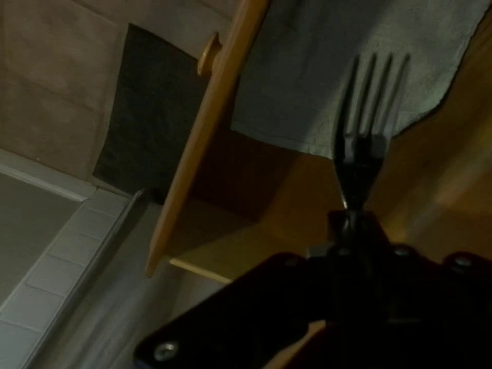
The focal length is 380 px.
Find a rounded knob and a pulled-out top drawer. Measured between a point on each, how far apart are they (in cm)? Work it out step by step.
Rounded knob: pixel (208, 54), depth ≈ 35.5 cm
Pulled-out top drawer: pixel (188, 154), depth ≈ 35.8 cm
Difference across the image ≈ 9.6 cm
Depth difference = 35.8 - 35.5 = 0.3 cm
Distance = √(difference across the image² + depth difference²) = √(9.6² + 0.3²) = 9.6 cm
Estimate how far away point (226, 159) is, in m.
0.52
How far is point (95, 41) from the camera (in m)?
1.08
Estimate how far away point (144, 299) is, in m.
1.05
